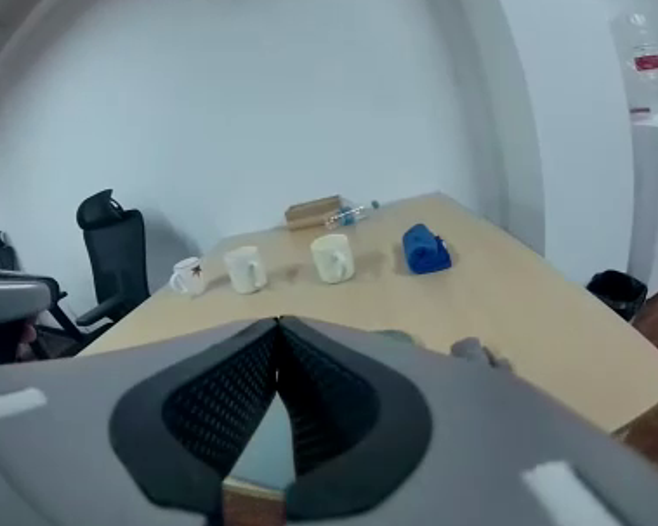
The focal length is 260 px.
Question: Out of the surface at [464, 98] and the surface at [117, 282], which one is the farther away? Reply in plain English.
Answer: Seen from the camera, of the surface at [464, 98] and the surface at [117, 282] the further one is the surface at [117, 282].

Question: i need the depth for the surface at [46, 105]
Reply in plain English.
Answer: Looking through the camera, the surface at [46, 105] is about 87.5cm away.

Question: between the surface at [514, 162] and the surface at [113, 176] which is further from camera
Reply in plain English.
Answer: Comparing the surface at [113, 176] and the surface at [514, 162], the more distant object is the surface at [113, 176].

